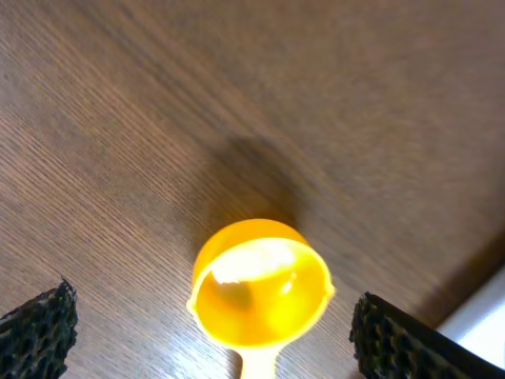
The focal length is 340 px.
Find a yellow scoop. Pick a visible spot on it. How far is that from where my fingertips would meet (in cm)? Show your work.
Where the fingertips would meet: at (217, 311), depth ≈ 9.5 cm
Yellow scoop: at (263, 290), depth ≈ 18.8 cm
Forward = object depth − fingertip depth = 18.8 − 9.5 = 9.3 cm
Right of the fingertips ≈ 2.5 cm
Down from the fingertips ≈ 2.1 cm
Straight-line distance = √(forward² + right² + down²) = √(9.3² + 2.5² + 2.1²) = 9.9 cm
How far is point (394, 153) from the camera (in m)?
0.18
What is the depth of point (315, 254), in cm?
15.0
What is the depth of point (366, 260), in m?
0.20
